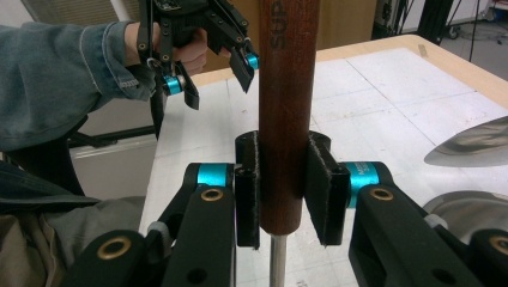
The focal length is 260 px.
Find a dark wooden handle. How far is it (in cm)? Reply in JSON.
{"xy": [288, 35], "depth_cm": 7.5}
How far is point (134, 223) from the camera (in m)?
0.368
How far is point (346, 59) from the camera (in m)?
0.544
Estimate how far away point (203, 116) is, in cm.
45.2
